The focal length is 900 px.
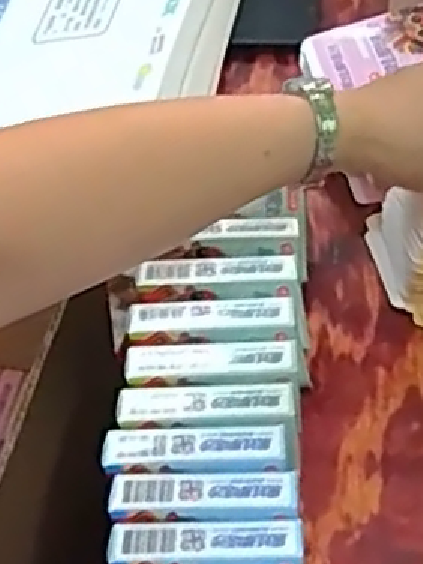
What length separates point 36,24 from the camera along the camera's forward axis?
68.8cm

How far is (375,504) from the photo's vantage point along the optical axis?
503mm

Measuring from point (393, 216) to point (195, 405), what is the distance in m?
0.195

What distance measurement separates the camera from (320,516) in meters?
0.503

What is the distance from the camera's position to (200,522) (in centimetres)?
44.0

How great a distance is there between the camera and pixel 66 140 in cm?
36.0

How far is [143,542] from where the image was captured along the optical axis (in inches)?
17.29

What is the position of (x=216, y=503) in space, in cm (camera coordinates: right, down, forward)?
(0.3, 10.8, 44.4)

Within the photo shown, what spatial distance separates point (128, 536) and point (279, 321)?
137 mm

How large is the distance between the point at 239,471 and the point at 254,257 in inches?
5.06

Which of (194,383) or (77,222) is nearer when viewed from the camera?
(77,222)

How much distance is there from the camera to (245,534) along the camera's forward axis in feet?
1.425

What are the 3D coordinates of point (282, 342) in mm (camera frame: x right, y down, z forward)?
(39, 33, 487)

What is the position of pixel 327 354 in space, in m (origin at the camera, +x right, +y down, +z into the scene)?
(0.073, 0.045, 0.556)

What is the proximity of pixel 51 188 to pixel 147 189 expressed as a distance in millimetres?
46

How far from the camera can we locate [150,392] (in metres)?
0.479

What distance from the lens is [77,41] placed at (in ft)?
2.171

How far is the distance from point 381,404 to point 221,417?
118 mm

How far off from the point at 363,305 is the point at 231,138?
204mm
